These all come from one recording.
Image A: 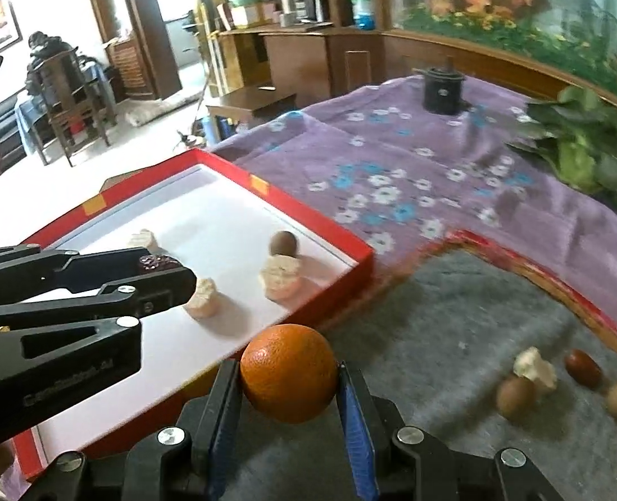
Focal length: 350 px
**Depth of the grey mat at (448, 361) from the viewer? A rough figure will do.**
18 centimetres

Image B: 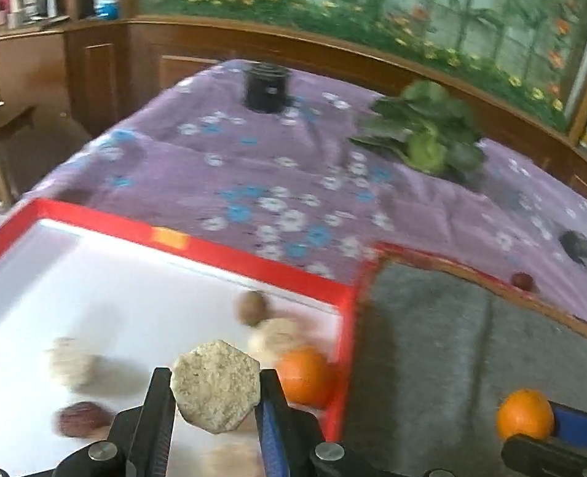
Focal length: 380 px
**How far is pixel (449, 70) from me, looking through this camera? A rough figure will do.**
122 centimetres

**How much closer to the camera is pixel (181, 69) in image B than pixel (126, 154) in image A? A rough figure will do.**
102 centimetres

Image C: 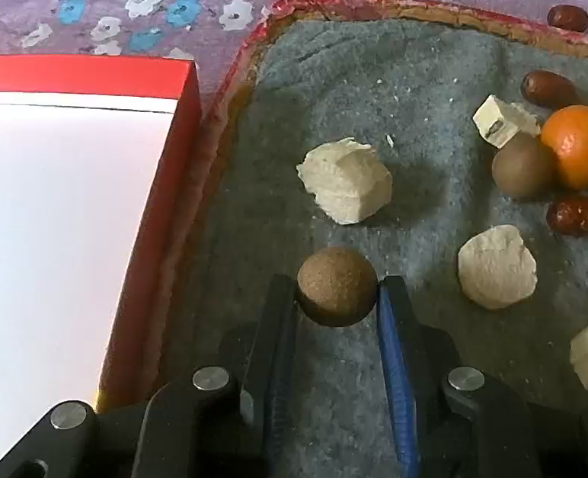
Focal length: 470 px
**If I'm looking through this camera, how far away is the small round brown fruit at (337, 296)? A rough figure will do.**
11 centimetres

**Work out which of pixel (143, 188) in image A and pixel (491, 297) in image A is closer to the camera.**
pixel (491, 297) in image A

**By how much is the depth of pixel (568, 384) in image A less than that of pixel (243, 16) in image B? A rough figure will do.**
103 centimetres

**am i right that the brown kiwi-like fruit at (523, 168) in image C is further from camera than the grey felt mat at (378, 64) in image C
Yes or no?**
no

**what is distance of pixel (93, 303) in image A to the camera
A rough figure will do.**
10 centimetres

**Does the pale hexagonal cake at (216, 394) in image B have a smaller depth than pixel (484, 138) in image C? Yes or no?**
yes

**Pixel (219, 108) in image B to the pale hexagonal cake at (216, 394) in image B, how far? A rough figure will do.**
47 centimetres

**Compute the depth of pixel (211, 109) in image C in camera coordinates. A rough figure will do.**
19 centimetres

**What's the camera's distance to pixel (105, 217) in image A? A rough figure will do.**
32 centimetres

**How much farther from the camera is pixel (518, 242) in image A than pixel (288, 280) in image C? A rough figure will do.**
13 centimetres

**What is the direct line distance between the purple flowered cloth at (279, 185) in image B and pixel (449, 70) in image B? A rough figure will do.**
118 centimetres

